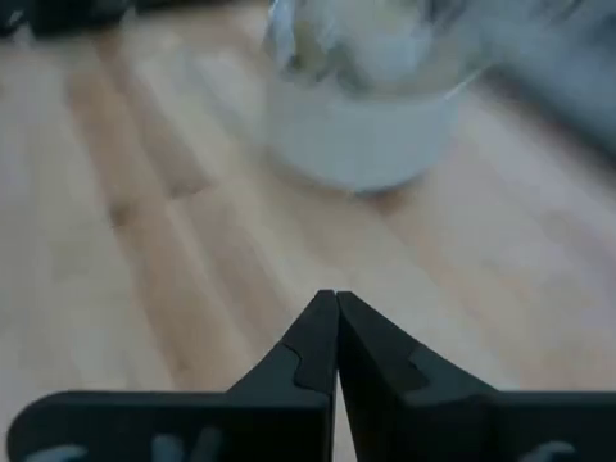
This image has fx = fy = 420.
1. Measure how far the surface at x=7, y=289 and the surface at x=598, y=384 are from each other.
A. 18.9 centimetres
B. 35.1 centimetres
B
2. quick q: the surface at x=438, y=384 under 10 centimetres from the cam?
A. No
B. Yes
B
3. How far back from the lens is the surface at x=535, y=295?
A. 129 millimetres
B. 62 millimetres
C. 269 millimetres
C
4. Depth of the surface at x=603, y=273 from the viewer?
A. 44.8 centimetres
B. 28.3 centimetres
B
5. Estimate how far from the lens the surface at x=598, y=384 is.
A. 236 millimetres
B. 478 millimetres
A
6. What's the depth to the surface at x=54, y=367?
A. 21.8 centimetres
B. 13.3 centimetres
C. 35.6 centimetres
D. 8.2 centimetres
A
